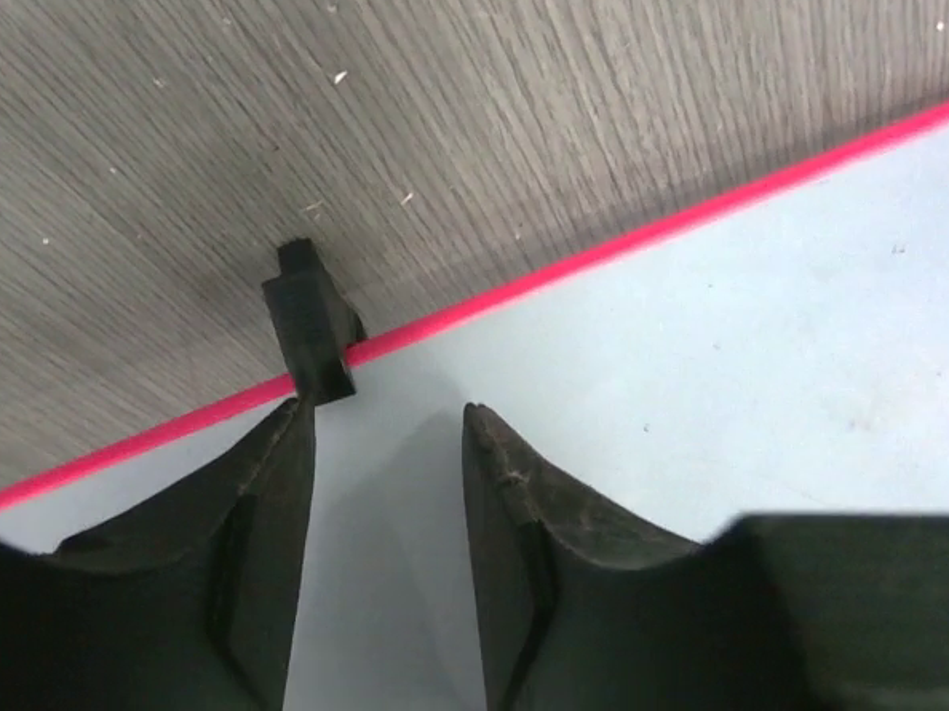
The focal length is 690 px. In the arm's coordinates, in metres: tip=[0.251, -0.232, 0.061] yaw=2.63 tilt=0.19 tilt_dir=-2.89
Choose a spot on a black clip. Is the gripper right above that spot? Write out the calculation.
Black clip: pixel (315, 320)
Where the gripper would land: (363, 280)
Gap right in the picture ≈ -0.014 m
Gap up in the picture ≈ 0.004 m
Picture right, in the arm's axes = (cos(yaw), sin(yaw)) = (cos(2.63), sin(2.63)) = (-0.872, 0.490)
Picture up, in the arm's axes = (-sin(yaw), cos(yaw)) = (-0.490, -0.872)
Move = gap right × picture right + gap up × picture up = -0.014 × (-0.872, 0.490) + 0.004 × (-0.490, -0.872) = (0.010, -0.010) m
Goal = tip + move = (0.251, -0.232) + (0.010, -0.010) = (0.261, -0.242) m
Distance to move = √(0.010² + (-0.010)²) = 0.014 m
Lined up (within 0.02 m)? 0.014 < 0.02, so yes
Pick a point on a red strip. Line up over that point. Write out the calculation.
Red strip: pixel (937, 119)
Where the gripper would land: (363, 280)
Gap right in the picture ≈ 0.151 m
Gap up in the picture ≈ 0.035 m
Picture right, in the arm's axes = (cos(yaw), sin(yaw)) = (cos(2.63), sin(2.63)) = (-0.872, 0.490)
Picture up, in the arm's axes = (-sin(yaw), cos(yaw)) = (-0.490, -0.872)
Move = gap right × picture right + gap up × picture up = 0.151 × (-0.872, 0.490) + 0.035 × (-0.490, -0.872) = (-0.149, 0.043) m
Goal = tip + move = (0.251, -0.232) + (-0.149, 0.043) = (0.102, -0.189) m
Distance to move = √((-0.149)² + 0.043²) = 0.155 m
Lined up already (within 0.02 m)? 0.155 ≥ 0.02, so no
